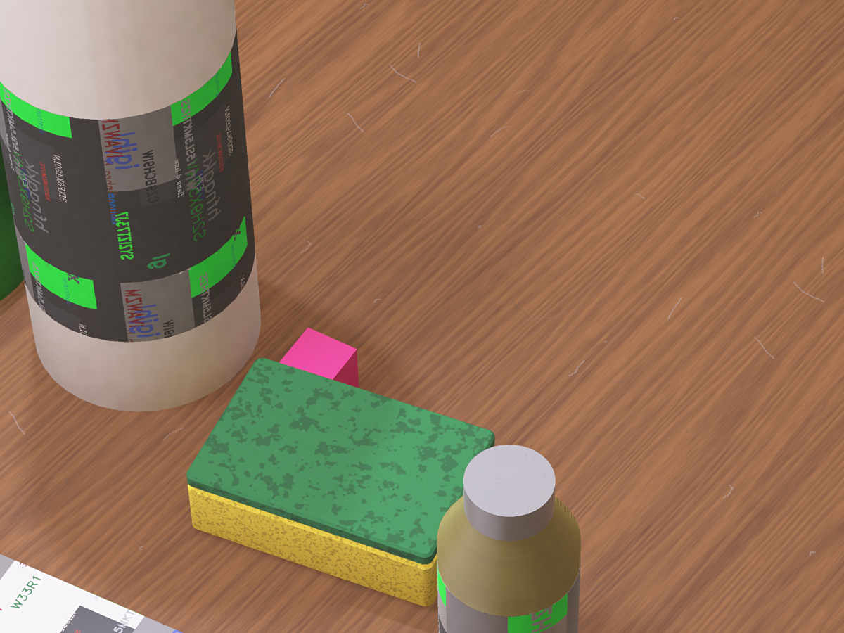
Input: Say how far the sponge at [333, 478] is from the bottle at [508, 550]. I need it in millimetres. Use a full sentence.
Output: The sponge at [333, 478] and the bottle at [508, 550] are 111 millimetres apart.
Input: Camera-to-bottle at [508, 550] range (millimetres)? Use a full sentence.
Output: The z-distance from the camera to the bottle at [508, 550] is 988 millimetres.
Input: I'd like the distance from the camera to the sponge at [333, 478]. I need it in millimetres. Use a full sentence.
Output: In camera coordinates, the sponge at [333, 478] has a depth of 1080 millimetres.
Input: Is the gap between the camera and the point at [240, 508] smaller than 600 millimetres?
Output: no
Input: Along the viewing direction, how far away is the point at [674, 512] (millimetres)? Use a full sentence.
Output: Along the camera's viewing axis, the point at [674, 512] is 1108 millimetres out.
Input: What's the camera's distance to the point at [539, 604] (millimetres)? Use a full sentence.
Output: The camera is separated from the point at [539, 604] by 1000 millimetres.
